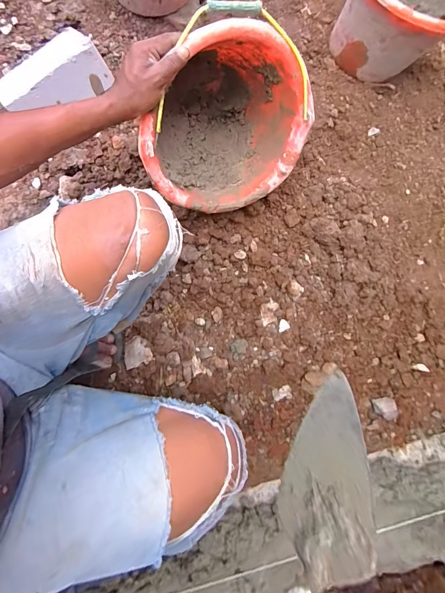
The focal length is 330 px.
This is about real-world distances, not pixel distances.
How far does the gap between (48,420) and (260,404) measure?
44.1 cm

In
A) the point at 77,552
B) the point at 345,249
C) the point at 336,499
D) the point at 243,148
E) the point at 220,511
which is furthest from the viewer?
the point at 345,249

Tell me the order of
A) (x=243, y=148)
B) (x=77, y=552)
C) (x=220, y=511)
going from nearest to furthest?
(x=77, y=552) → (x=220, y=511) → (x=243, y=148)

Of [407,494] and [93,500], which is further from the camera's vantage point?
[407,494]

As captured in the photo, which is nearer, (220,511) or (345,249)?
(220,511)

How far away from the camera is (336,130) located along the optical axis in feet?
2.286

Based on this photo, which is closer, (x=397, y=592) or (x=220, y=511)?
(x=220, y=511)

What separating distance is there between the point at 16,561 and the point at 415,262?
0.840m

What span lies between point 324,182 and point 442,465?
606 mm

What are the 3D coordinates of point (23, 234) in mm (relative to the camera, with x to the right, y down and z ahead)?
(-224, -76, 344)

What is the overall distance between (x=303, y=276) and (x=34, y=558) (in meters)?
0.577

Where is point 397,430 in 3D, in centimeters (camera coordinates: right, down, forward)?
(35.6, 23.9, 81.5)

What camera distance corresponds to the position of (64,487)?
45.2 centimetres

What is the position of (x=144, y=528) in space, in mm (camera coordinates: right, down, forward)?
(-98, 253, 479)

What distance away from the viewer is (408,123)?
0.755 meters

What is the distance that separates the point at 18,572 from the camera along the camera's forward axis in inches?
17.73

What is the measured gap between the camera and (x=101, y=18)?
1.916 feet

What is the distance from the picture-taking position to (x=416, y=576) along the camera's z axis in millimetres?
742

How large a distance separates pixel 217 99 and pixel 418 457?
83.4 cm

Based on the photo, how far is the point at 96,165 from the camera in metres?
0.614

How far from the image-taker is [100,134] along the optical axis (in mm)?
612

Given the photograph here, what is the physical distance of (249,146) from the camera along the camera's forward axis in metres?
0.599

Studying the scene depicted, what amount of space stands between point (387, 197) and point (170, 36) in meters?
0.601
